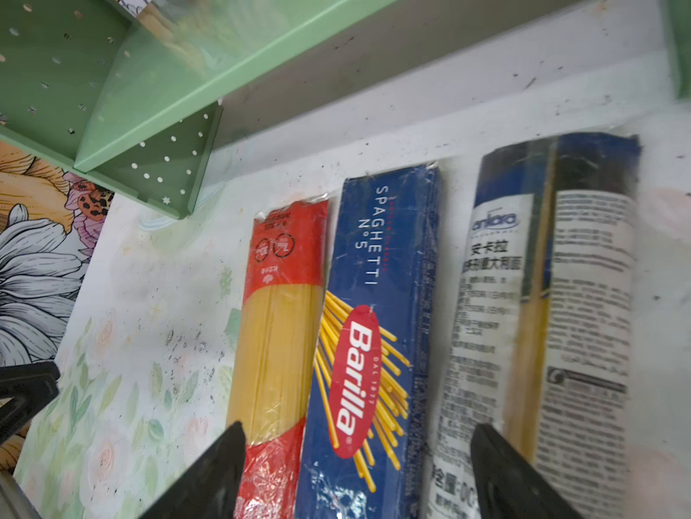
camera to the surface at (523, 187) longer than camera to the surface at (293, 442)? No.
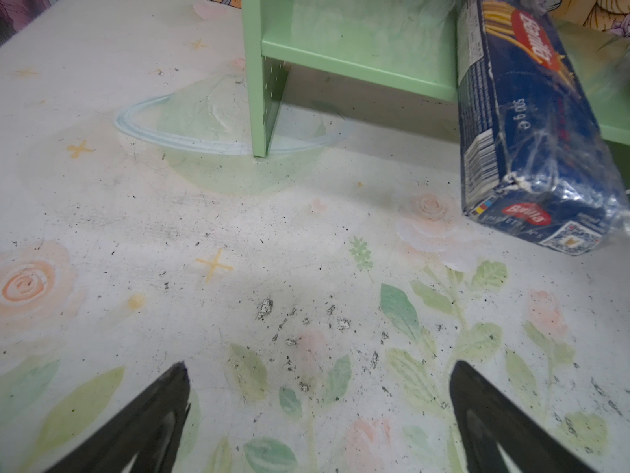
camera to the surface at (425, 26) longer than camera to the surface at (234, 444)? Yes.
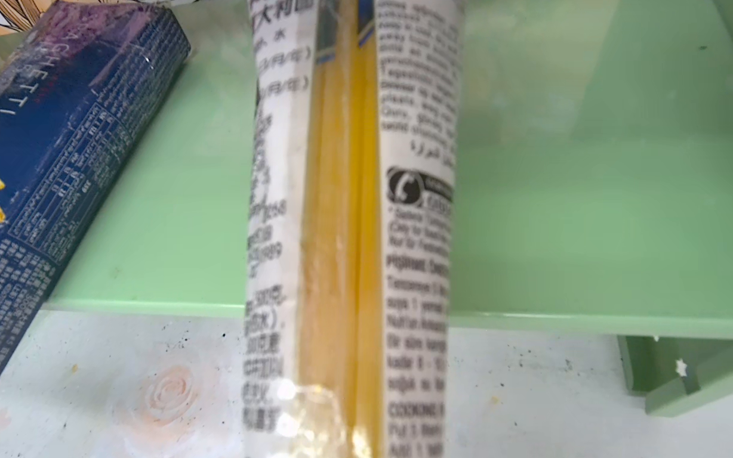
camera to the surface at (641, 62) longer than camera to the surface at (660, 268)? Yes.
